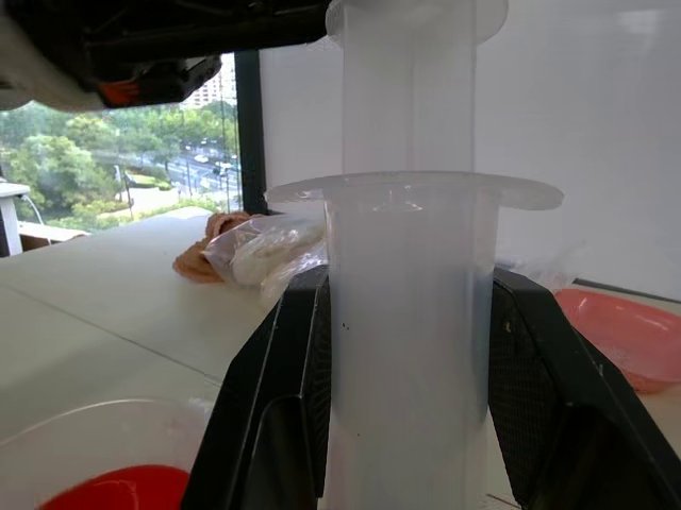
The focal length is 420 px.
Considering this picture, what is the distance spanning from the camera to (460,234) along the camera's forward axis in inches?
3.14

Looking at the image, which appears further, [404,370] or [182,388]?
[182,388]

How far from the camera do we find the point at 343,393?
0.09 metres

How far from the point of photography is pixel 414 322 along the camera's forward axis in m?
0.08

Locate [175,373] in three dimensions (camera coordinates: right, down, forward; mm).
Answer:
(-138, 103, 361)

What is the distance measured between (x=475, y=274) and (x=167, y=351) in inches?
14.66

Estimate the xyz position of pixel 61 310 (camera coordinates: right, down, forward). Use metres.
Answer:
(-0.308, 0.064, 0.470)

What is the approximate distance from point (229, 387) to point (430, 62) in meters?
0.07

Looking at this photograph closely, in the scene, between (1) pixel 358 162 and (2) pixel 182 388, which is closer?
(1) pixel 358 162

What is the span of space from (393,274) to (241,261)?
0.42 metres

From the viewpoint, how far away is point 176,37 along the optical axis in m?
0.10

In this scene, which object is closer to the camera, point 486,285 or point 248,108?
point 486,285

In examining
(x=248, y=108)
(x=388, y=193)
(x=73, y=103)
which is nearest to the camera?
(x=388, y=193)

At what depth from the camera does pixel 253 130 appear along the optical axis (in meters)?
0.89

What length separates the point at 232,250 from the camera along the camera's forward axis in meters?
0.49

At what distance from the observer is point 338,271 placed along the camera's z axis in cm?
8.7

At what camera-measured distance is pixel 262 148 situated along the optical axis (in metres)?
0.91

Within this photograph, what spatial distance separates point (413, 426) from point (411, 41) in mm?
78

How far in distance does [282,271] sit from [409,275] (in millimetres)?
368

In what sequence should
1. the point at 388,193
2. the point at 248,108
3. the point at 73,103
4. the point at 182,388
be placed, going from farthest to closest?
the point at 248,108
the point at 182,388
the point at 73,103
the point at 388,193

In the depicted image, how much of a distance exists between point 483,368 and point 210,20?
9.8 cm

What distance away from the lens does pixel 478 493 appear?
0.09 meters

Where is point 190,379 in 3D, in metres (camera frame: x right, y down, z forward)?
(-0.120, 0.106, 0.352)
